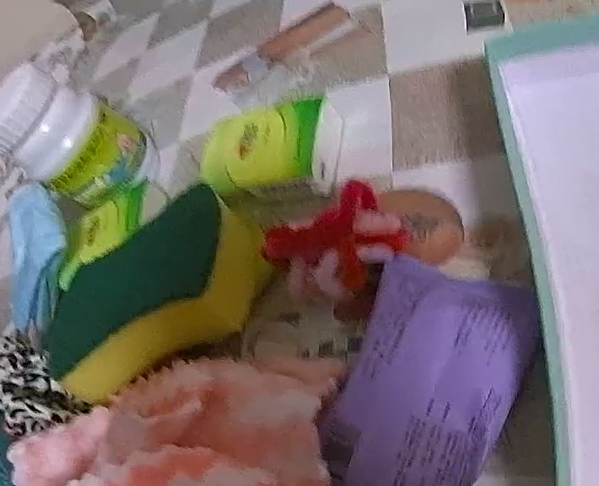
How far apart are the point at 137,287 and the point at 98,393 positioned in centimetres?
5.3

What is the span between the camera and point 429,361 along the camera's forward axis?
15.5cm

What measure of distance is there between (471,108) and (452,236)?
0.065m

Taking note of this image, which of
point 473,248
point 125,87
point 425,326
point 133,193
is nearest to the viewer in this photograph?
point 425,326

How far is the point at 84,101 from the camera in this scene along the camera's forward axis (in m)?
0.264

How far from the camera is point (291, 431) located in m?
0.149

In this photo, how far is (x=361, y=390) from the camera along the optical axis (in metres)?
0.153

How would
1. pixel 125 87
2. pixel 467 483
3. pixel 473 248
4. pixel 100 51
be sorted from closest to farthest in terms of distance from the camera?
pixel 467 483 < pixel 473 248 < pixel 125 87 < pixel 100 51

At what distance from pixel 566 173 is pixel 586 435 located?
0.095 metres

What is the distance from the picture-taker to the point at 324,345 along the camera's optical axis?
198 mm

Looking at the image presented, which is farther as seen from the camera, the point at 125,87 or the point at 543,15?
the point at 125,87

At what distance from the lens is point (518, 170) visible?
0.155 metres

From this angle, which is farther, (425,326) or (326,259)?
(326,259)

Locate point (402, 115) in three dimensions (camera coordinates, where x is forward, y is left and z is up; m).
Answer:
(0.232, -0.047, 0.060)

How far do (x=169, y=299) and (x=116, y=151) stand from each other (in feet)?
0.436

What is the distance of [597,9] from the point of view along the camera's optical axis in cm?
20.6

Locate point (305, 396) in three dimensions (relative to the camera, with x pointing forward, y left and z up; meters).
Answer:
(0.158, -0.002, -0.048)

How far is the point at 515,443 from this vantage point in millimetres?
148

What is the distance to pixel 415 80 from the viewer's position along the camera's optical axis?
23.8 cm

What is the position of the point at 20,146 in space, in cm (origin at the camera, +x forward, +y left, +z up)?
(24.6, 14.4, 5.9)

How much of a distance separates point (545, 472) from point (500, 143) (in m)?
0.128

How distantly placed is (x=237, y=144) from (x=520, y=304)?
145 millimetres

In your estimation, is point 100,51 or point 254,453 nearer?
point 254,453
